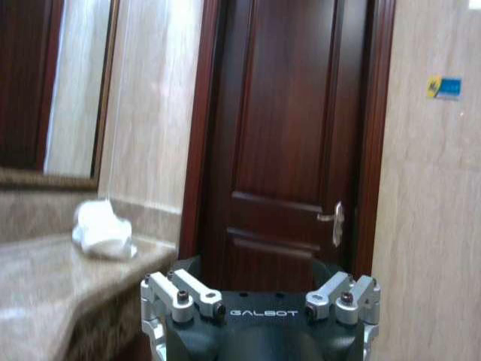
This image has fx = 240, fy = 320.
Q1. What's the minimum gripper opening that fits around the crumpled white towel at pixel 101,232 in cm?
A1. 18.9

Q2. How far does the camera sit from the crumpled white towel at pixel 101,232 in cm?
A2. 74.4

